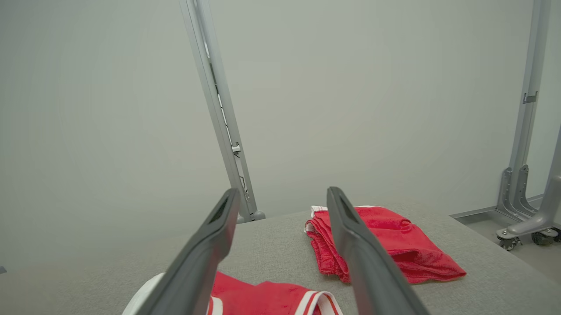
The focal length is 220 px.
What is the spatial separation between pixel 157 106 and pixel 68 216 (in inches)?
19.74

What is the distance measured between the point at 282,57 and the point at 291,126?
20.5 cm

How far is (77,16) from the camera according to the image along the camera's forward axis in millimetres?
555

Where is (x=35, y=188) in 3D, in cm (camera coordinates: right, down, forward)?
(-79.8, 10.1, 67.2)

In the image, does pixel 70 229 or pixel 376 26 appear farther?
pixel 70 229

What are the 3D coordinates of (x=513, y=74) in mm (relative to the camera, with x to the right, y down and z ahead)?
(758, -273, 665)

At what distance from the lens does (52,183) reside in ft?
2.209

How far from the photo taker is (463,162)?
0.751 meters

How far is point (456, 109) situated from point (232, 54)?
731 mm

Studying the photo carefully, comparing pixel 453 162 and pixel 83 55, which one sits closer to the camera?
pixel 83 55

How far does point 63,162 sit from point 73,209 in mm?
164

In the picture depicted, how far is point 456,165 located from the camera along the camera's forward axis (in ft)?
2.472

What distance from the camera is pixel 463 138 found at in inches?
28.49

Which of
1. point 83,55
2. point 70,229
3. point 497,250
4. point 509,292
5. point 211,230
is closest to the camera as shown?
point 211,230

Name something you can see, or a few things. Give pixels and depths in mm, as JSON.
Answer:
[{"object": "garment", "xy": [271, 297], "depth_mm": 215}]

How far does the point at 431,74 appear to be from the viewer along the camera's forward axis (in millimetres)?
663

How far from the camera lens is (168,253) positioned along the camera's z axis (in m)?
0.409

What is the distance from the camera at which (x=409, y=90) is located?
0.675 metres
